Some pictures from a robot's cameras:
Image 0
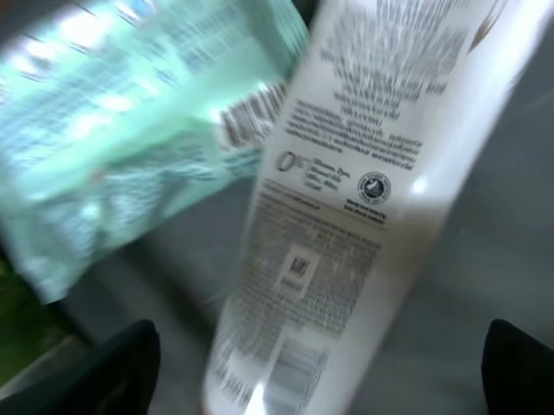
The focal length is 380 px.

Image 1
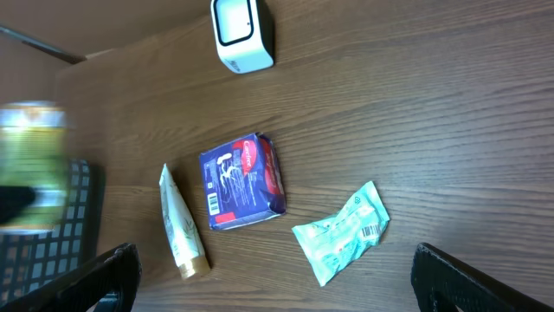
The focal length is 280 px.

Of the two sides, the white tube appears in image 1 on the left.
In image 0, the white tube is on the right.
